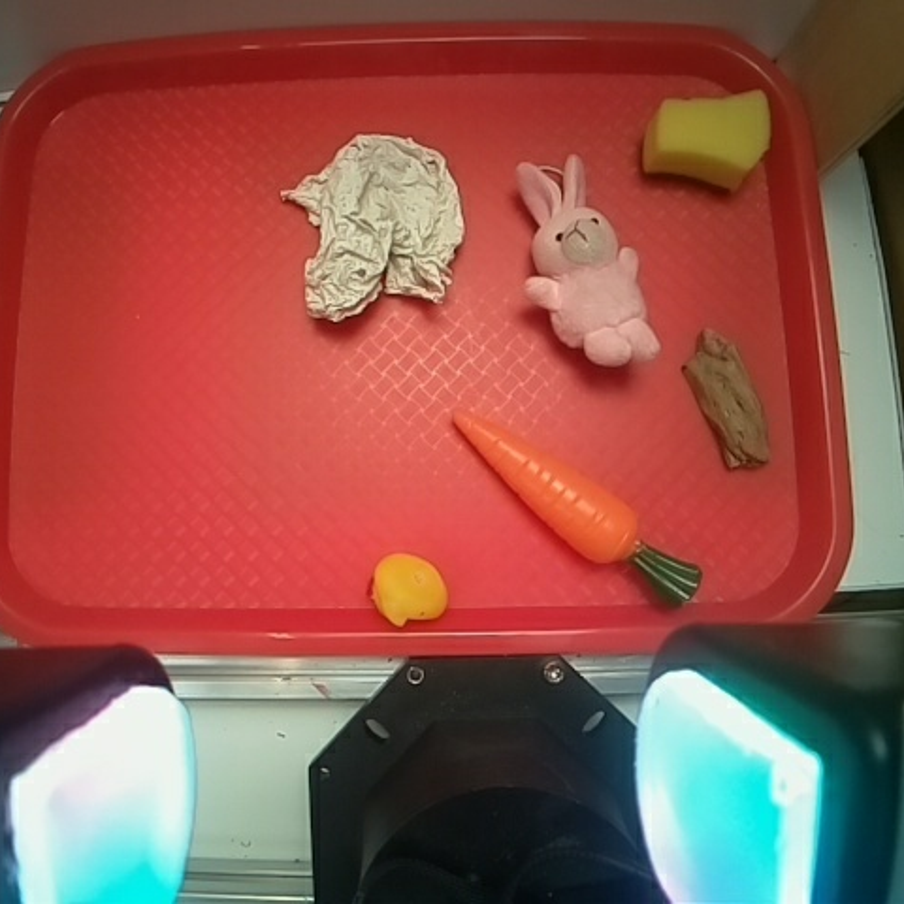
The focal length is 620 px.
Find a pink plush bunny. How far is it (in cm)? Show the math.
Pixel: (586, 283)
Edge pixels: (540, 273), (631, 250)
Apparent span = √((631 − 540)² + (273 − 250)²) = 94 px
Actual span ≈ 4.2 cm
Depth = focal length × actual span ÷ apparent span = 620 × 4.2 ÷ 94 = 27.7 cm
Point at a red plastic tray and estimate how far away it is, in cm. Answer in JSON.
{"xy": [196, 460], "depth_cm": 29.1}
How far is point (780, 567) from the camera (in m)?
0.278
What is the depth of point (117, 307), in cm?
30.0
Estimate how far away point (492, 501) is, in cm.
28.4
